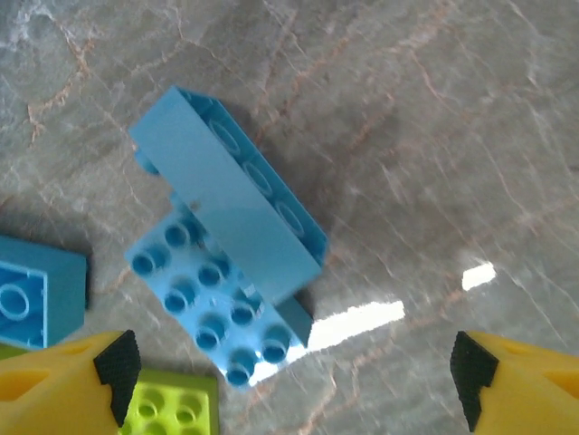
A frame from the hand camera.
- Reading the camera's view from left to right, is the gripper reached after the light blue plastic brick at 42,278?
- yes
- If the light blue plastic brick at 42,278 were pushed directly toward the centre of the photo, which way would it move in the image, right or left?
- right
